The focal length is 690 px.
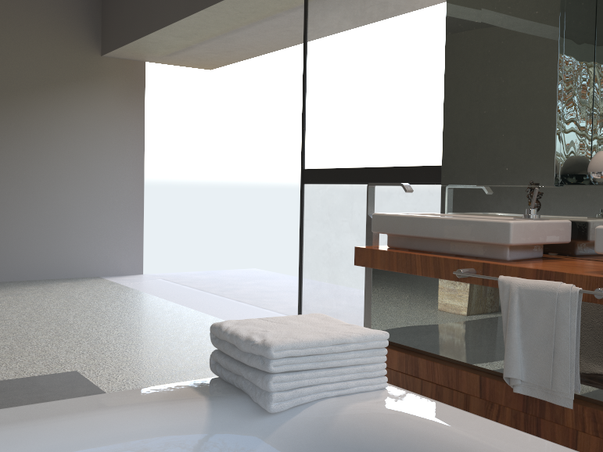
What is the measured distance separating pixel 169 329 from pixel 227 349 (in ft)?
10.5

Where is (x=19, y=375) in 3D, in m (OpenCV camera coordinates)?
(-1.40, 0.74, 3.45)

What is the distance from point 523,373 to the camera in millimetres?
2193

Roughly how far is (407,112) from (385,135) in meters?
0.29

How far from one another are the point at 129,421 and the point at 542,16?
2252mm

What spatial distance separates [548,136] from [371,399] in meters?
1.66

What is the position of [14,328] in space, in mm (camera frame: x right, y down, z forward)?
(-1892, 678, 4570)

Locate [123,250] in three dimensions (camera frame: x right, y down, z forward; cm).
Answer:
(-191, 27, 747)

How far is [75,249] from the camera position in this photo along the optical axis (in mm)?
7171

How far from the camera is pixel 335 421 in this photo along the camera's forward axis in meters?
1.41

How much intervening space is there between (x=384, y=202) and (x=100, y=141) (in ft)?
10.3

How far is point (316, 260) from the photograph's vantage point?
22.4ft

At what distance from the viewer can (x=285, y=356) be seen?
1.42 metres

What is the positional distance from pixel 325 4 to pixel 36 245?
223 inches

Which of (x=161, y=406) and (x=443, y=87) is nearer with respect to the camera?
(x=161, y=406)

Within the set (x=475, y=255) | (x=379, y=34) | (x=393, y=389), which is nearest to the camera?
(x=393, y=389)

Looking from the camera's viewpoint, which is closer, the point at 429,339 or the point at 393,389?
the point at 393,389

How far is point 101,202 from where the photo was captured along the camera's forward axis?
730 centimetres

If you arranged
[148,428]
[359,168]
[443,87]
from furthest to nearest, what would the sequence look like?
[443,87]
[359,168]
[148,428]

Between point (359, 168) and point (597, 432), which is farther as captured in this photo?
point (359, 168)

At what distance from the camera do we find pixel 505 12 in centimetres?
289

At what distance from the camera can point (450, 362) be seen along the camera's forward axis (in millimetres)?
2640

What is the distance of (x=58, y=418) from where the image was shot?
131 cm
